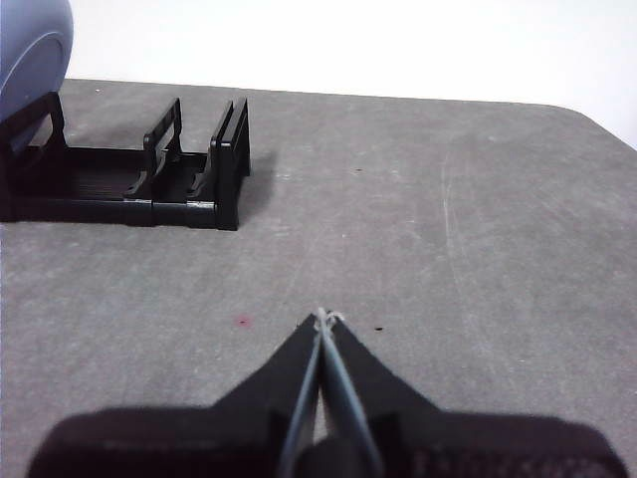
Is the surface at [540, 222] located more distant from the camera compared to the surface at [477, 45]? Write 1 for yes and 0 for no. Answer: 0
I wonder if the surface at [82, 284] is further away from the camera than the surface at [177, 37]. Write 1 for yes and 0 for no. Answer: 0
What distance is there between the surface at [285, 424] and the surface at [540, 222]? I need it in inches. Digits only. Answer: 16.2
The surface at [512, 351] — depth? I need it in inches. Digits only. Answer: 11.3
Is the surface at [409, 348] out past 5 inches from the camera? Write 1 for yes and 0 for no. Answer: 1
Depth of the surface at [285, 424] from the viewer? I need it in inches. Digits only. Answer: 2.8
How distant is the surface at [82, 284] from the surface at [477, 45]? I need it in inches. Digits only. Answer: 25.3
